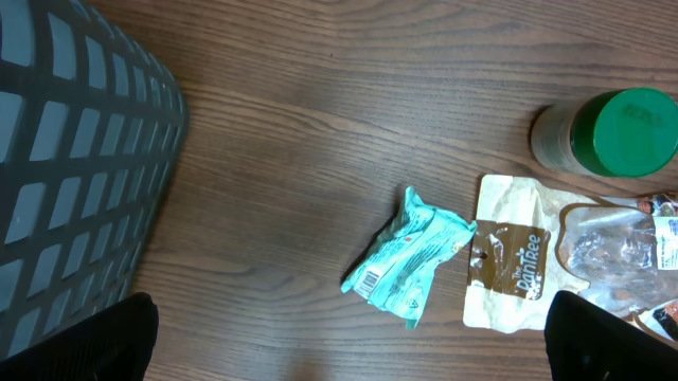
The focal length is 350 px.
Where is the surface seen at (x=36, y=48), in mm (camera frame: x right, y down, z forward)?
(-110, -52, 123)

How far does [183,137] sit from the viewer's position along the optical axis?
1.013 feet

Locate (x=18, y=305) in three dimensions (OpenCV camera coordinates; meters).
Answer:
(-0.150, 0.053, 0.159)

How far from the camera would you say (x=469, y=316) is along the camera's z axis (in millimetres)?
350

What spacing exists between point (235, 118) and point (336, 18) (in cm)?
13.1

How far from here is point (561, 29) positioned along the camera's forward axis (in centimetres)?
31.8

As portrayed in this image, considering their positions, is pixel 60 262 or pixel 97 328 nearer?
pixel 97 328

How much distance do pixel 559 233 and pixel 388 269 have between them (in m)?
0.16

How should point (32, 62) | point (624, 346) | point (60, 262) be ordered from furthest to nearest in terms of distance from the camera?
point (60, 262), point (32, 62), point (624, 346)

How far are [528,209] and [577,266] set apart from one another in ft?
0.23

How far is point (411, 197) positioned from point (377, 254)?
0.201 feet

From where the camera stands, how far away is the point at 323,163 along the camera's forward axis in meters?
0.33

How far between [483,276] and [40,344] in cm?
34.4

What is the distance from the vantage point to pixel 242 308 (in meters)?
0.35

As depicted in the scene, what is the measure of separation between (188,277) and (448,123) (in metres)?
0.30

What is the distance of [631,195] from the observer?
338 millimetres

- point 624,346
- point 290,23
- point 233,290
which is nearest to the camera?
point 624,346

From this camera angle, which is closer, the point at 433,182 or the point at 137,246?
the point at 137,246

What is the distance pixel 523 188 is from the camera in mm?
324

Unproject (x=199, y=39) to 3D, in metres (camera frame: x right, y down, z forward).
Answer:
(-0.130, -0.140, 0.316)

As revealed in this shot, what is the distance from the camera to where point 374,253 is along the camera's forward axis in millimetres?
319

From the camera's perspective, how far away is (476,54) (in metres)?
0.32

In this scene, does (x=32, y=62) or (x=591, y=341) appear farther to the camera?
(x=32, y=62)
